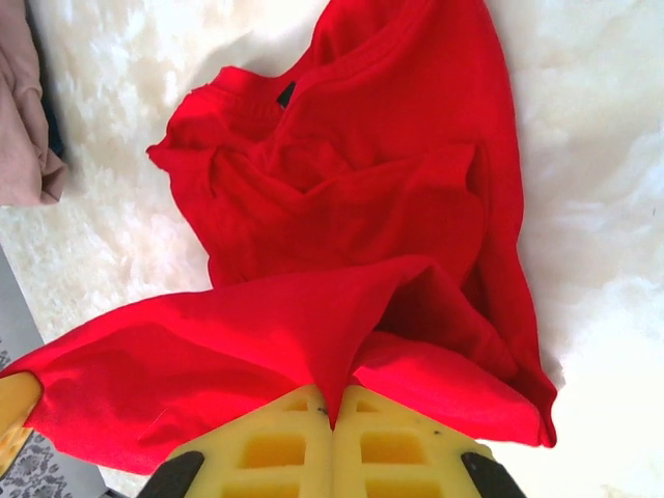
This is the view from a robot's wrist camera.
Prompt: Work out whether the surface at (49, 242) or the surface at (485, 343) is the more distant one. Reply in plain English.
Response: The surface at (49, 242) is the more distant one.

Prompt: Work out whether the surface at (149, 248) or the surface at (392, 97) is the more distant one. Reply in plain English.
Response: The surface at (149, 248) is the more distant one.

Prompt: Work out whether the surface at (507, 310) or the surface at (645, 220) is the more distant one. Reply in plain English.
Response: The surface at (507, 310) is the more distant one.

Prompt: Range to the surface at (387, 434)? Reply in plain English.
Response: I'd estimate 0.071 m.

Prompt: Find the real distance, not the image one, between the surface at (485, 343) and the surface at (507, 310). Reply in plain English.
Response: That's roughly 0.023 m.

